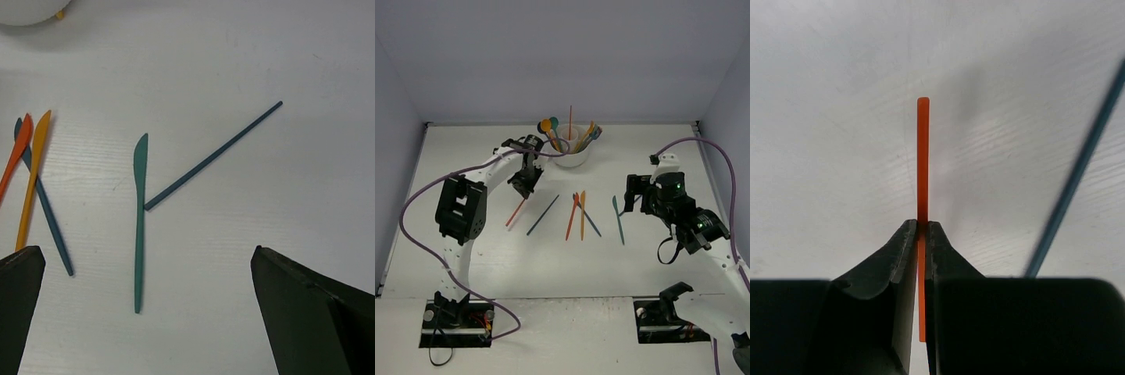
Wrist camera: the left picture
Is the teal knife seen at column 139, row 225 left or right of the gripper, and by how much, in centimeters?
Left 0.7 centimetres.
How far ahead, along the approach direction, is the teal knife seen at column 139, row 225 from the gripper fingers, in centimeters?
14.2 centimetres.
